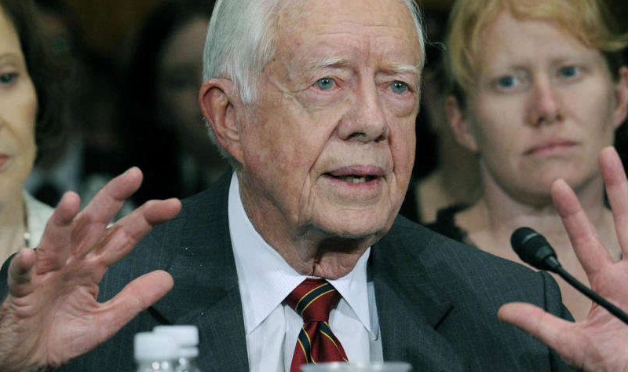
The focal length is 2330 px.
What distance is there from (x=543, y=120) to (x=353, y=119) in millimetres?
1550

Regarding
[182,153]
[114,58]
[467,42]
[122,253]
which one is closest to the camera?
[122,253]

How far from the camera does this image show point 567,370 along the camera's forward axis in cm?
392

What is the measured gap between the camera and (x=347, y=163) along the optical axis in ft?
12.7

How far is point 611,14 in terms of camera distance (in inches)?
227

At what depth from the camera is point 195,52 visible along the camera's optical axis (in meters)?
7.86

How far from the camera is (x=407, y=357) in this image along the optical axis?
386 centimetres

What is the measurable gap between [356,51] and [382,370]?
140cm

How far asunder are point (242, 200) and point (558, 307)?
0.60 metres

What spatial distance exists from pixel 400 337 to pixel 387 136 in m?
0.34

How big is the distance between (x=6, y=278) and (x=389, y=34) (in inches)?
30.4

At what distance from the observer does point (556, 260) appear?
326cm

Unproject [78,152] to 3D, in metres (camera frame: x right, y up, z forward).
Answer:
(-0.95, 0.14, 9.38)

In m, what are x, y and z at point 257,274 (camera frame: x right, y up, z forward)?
(-0.10, -0.15, 3.99)

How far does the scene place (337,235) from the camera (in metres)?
3.82

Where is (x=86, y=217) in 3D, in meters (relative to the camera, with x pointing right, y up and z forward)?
(-0.32, -0.04, 3.23)

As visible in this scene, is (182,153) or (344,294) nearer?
(344,294)

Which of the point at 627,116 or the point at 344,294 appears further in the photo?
the point at 627,116

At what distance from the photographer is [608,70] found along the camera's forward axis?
5525mm

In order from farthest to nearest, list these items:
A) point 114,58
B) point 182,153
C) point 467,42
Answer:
point 114,58 > point 182,153 > point 467,42

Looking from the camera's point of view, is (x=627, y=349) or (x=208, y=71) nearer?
(x=627, y=349)

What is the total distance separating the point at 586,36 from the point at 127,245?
2.35 metres

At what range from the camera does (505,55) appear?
5460 millimetres
